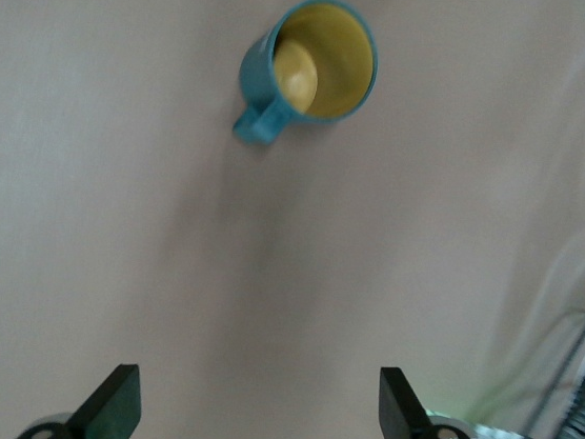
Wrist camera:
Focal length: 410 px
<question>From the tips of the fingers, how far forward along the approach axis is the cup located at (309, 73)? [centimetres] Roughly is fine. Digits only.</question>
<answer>22</answer>
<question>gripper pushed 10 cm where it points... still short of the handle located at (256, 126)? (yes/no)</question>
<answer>yes</answer>
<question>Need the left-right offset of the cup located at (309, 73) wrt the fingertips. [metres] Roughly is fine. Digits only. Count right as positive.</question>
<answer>0.03</answer>
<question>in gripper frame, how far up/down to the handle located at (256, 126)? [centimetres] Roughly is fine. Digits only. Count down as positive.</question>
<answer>-12</answer>
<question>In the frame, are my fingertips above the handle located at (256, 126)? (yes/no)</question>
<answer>no</answer>
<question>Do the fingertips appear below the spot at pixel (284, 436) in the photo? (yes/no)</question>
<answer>no</answer>
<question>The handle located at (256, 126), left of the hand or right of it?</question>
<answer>left</answer>
